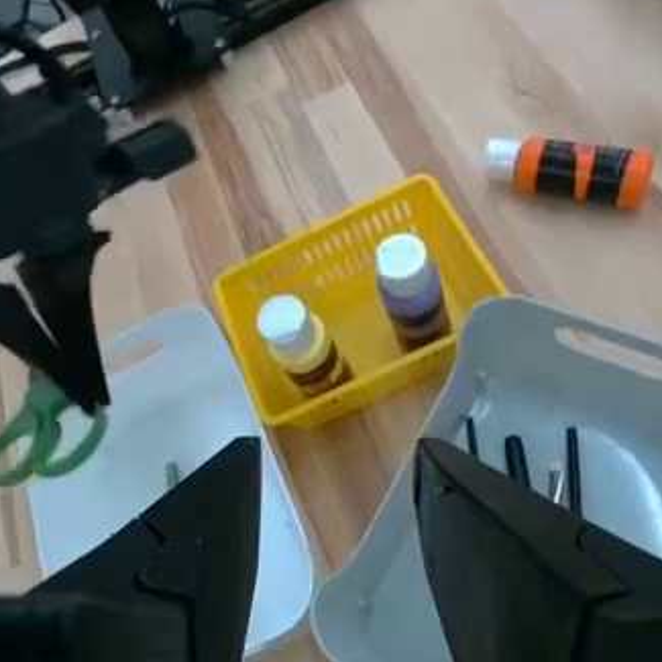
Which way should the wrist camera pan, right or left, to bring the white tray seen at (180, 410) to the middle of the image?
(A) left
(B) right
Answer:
(A)
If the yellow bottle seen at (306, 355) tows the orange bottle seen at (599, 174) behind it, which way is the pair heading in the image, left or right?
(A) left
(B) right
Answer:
(A)
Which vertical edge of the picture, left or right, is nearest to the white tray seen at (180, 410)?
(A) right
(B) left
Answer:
(B)
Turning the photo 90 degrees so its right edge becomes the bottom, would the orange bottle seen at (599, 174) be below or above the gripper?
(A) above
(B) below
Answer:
(B)
